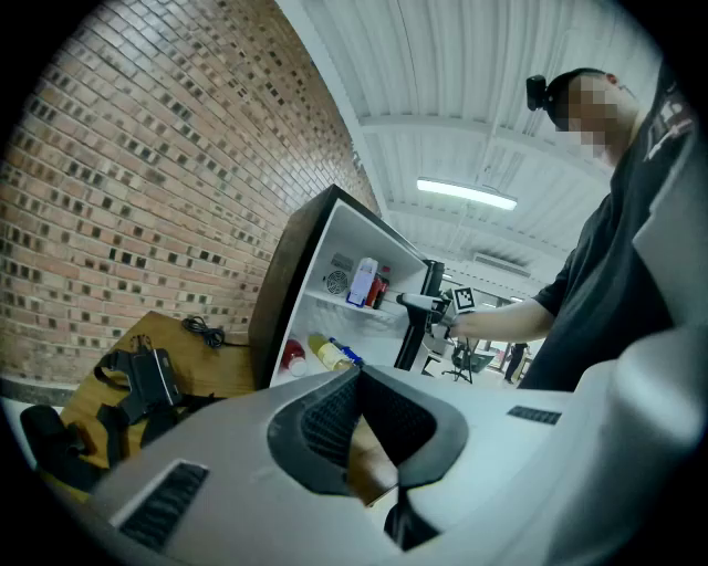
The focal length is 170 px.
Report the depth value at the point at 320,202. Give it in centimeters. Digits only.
32.9

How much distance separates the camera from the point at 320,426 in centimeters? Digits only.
6.4

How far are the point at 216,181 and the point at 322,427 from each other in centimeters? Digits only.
115.5

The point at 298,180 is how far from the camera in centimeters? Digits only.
117.0

